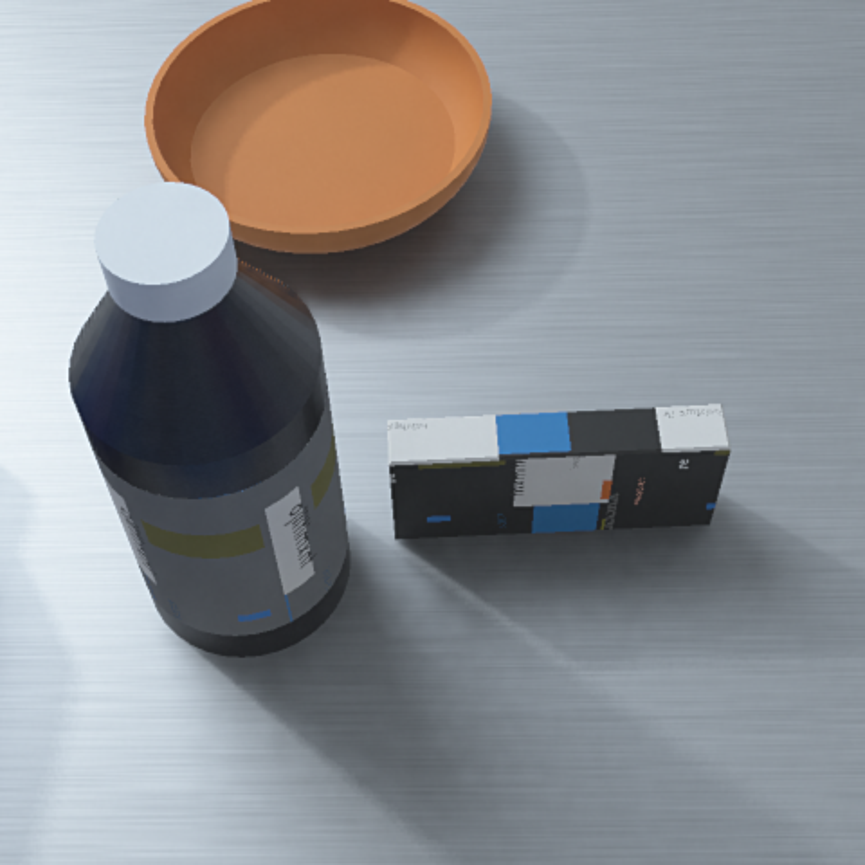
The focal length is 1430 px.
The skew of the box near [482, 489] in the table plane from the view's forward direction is 89°.
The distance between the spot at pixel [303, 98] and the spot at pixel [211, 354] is 0.247 meters.
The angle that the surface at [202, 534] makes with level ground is 90°.
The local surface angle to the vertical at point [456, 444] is 90°.
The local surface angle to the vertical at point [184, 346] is 31°.
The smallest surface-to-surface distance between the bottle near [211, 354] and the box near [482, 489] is 0.014 meters.
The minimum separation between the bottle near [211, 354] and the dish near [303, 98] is 0.080 meters.
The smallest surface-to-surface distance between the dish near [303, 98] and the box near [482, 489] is 0.090 meters.
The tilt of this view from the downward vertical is 34°.
